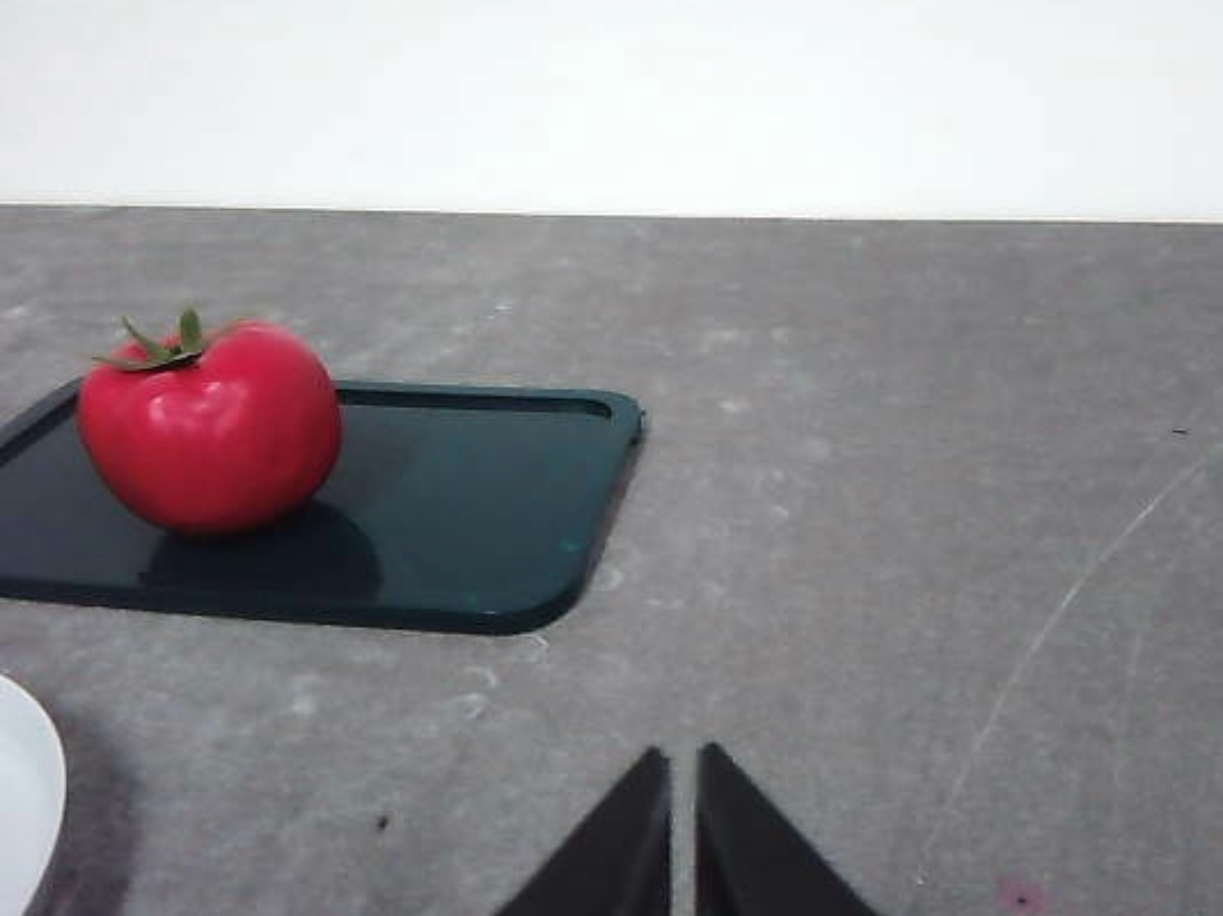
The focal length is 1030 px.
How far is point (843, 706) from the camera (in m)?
0.300
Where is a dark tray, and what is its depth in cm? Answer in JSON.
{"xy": [459, 518], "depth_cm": 38.5}
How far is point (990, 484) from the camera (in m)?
0.402
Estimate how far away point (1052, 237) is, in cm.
64.6
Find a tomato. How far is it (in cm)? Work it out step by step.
Pixel: (209, 431)
Endpoints: (208, 335), (208, 532)
Size in the image = 532 - 335 = 197 px
Physical size ~ 6.9 cm
Distance = focal length * physical size / size in the image = 1030 * 6.9 / 197 = 36.1 cm
